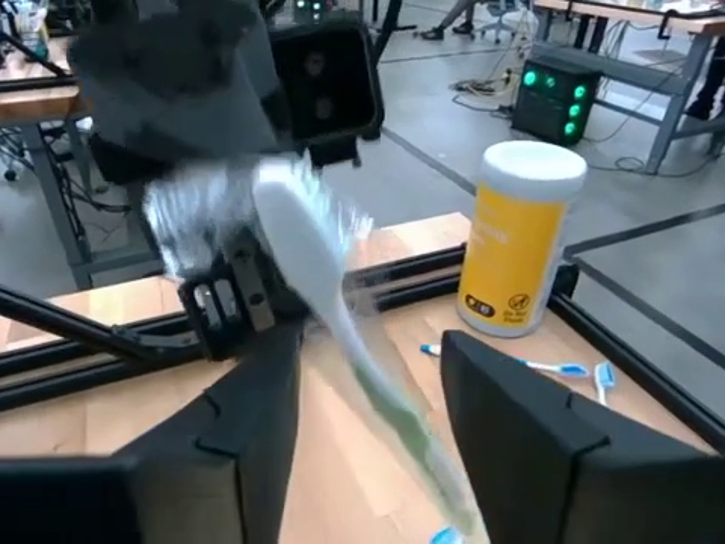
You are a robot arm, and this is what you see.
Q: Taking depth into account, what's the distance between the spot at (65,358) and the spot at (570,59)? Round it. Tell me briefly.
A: About 3.63 m apart.
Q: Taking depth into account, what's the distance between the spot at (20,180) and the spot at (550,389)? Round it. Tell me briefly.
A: About 3.46 m apart.
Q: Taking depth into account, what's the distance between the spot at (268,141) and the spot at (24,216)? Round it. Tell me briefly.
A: About 2.92 m apart.
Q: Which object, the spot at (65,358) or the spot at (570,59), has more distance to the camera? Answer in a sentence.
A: The spot at (570,59) lies farther out.
